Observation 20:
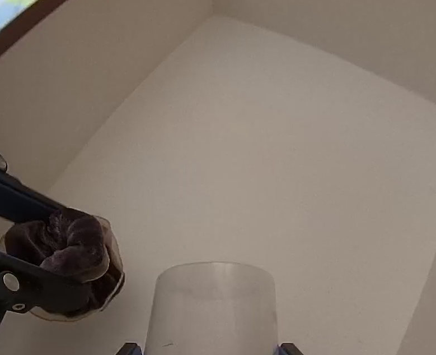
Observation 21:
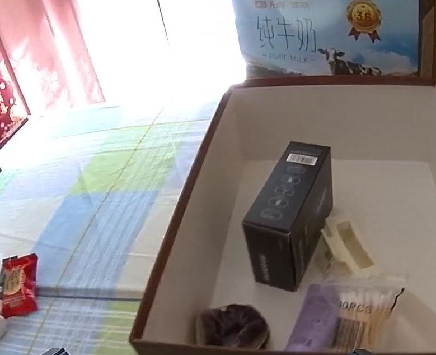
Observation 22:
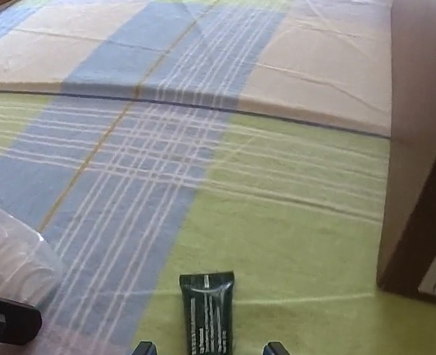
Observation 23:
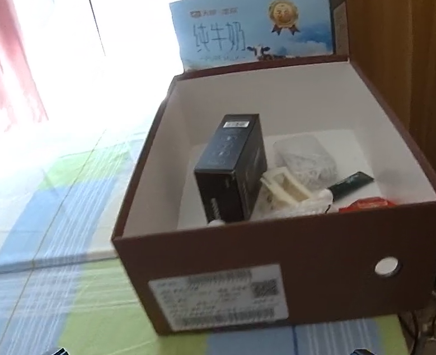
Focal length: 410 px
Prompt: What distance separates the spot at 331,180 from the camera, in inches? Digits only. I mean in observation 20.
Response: 10.4

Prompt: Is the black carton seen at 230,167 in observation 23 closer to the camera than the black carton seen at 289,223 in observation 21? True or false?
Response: False

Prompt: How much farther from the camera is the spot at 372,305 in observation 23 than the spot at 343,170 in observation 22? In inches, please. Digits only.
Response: 3.1

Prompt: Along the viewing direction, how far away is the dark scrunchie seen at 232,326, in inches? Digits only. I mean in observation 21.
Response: 12.5

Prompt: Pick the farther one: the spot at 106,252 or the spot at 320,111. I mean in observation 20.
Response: spot at 320,111

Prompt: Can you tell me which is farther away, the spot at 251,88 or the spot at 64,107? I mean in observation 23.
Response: spot at 64,107

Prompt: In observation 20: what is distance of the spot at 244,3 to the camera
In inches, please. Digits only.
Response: 13.2

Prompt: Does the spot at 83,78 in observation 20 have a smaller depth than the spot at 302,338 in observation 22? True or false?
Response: False

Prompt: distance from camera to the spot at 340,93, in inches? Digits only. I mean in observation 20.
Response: 12.0

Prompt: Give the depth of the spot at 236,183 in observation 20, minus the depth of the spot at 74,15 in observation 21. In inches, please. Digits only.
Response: -47.4

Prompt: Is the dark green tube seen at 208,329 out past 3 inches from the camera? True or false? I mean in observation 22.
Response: True

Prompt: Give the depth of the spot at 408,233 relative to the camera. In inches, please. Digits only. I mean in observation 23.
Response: 10.7

